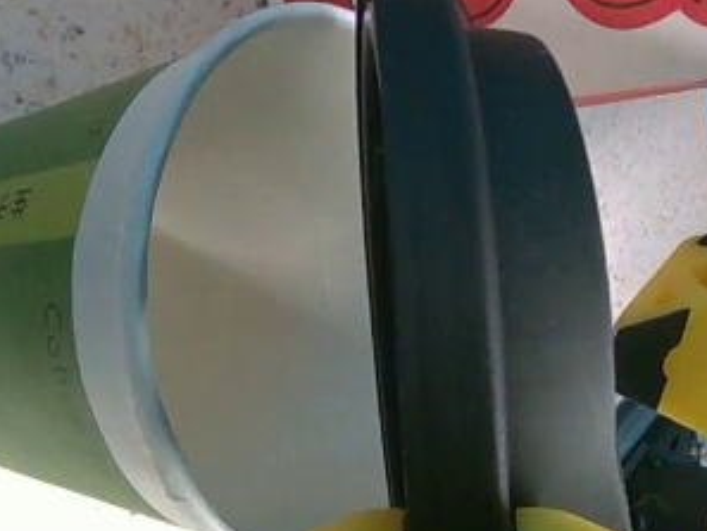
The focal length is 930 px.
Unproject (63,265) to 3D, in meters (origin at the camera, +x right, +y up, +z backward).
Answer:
(-0.038, 0.000, -0.126)

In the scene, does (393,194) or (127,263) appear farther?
(127,263)

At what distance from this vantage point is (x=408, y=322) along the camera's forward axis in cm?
7.9

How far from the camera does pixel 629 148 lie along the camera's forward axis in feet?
1.766

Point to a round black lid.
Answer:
[460, 341]

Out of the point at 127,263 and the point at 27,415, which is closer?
the point at 127,263

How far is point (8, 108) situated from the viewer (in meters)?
0.223

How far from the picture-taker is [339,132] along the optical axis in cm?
16.8

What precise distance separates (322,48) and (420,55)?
6.7cm

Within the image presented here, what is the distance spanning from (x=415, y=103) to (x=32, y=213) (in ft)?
0.238

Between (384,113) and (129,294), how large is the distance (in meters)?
0.047

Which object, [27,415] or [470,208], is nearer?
[470,208]

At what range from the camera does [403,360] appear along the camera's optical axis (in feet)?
0.257

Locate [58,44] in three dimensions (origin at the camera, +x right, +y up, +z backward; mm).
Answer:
(-72, 55, -233)

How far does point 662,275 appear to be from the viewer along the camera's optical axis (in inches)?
7.56

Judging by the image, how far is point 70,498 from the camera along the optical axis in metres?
0.235

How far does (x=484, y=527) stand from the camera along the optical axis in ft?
0.259

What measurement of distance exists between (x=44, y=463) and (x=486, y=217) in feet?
0.315
